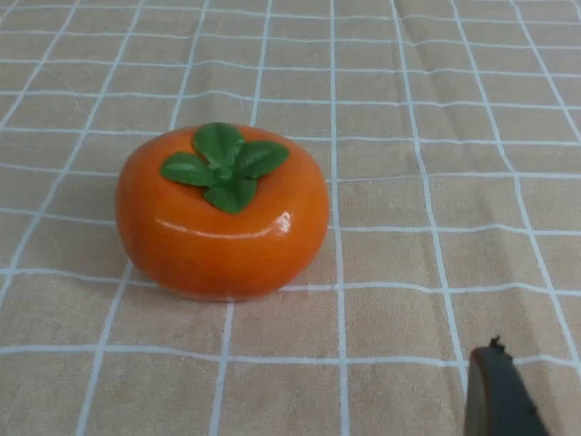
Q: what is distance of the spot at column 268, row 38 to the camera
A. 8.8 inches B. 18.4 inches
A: B
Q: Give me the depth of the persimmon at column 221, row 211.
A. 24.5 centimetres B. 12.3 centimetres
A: A
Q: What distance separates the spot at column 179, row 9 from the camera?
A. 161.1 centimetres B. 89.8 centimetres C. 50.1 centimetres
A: C
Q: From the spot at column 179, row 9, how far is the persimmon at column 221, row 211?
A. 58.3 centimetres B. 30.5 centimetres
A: B
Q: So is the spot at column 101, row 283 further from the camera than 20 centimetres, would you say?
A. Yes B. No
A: A
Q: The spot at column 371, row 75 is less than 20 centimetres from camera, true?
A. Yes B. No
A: B
